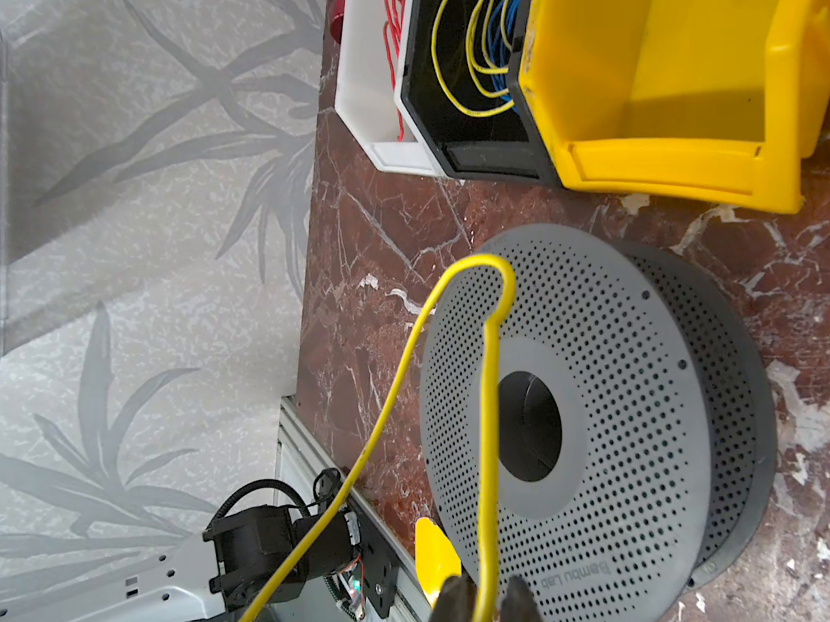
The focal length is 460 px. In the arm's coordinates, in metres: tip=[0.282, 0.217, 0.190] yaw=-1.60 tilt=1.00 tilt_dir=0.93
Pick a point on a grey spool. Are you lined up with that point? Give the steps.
Grey spool: pixel (624, 524)
Going straight down, the gripper lands at: (789, 460)
Offset right in the picture ≈ -0.041 m
Offset up in the picture ≈ -0.022 m
Picture right, in the arm's axes = (cos(yaw), sin(yaw)) = (cos(-1.60), sin(-1.60)) = (-0.029, -1.000)
Picture up, in the arm's axes = (-sin(yaw), cos(yaw)) = (1.000, -0.029)
Move = offset right * picture right + offset up * picture up = -0.041 * (-0.029, -1.000) + (-0.022) * (1.000, -0.029) = (-0.021, 0.042) m
New position = tip + move = (0.282, 0.217) + (-0.021, 0.042) = (0.261, 0.259) m
Length of the move = sqrt((-0.021)^2 + 0.042^2) = 0.047 m
Lined up (within 0.02 m)? 0.047 >= 0.02, so no
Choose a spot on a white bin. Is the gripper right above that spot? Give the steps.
White bin: pixel (369, 89)
Going straight down, the gripper lands at: (789, 460)
Offset right in the picture ≈ -0.300 m
Offset up in the picture ≈ 0.268 m
Picture right, in the arm's axes = (cos(yaw), sin(yaw)) = (cos(-1.60), sin(-1.60)) = (-0.029, -1.000)
Picture up, in the arm's axes = (-sin(yaw), cos(yaw)) = (1.000, -0.029)
Move = offset right * picture right + offset up * picture up = -0.300 * (-0.029, -1.000) + 0.268 * (1.000, -0.029) = (0.277, 0.292) m
New position = tip + move = (0.282, 0.217) + (0.277, 0.292) = (0.559, 0.509) m
Length of the move = sqrt(0.277^2 + 0.292^2) = 0.402 m
Lined up (within 0.02 m)? 0.402 >= 0.02, so no
